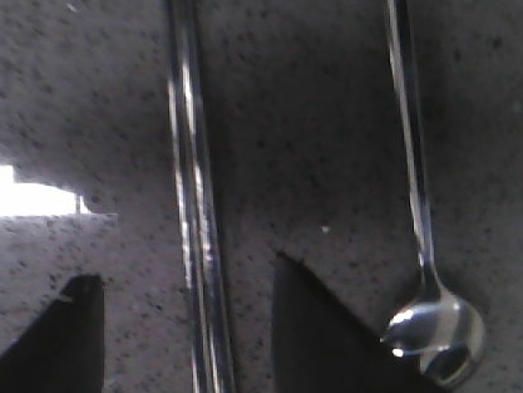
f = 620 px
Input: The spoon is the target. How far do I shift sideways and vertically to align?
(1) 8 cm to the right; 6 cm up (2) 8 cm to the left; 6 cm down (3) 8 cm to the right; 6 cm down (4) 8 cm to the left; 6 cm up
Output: 3
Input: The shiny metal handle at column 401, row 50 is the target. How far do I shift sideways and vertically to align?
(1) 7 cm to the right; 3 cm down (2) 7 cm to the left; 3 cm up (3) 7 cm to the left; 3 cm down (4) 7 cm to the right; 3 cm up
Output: 4
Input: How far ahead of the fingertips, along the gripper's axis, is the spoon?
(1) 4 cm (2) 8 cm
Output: 2
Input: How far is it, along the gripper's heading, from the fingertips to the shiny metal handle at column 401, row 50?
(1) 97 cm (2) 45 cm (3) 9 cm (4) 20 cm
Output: 3
